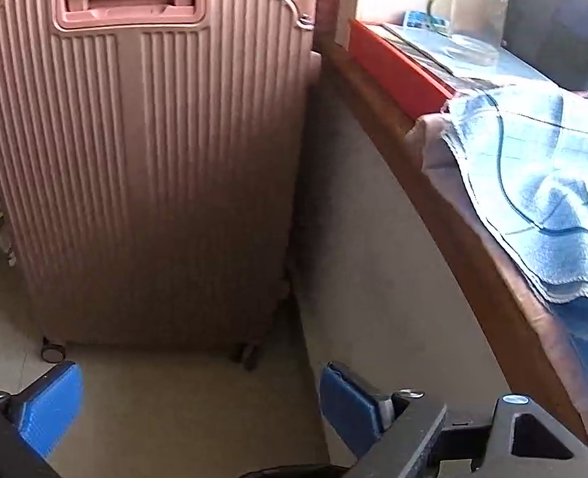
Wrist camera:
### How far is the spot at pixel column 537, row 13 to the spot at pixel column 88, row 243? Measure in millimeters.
About 775 millimeters.

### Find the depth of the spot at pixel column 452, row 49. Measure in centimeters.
Roughly 55 centimeters from the viewpoint.

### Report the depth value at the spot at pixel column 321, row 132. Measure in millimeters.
Its depth is about 752 millimeters.

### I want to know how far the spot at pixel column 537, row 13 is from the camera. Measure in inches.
22 inches.

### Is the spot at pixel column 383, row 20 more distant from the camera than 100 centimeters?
No.

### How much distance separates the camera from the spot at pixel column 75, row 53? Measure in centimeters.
It's roughly 54 centimeters from the lens.

